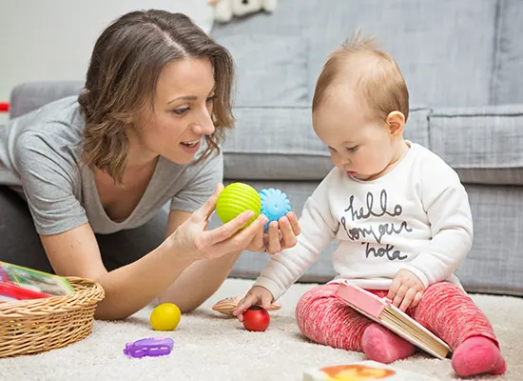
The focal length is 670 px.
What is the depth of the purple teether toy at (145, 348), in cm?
109.6
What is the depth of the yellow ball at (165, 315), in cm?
129.0
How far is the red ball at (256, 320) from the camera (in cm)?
127.0
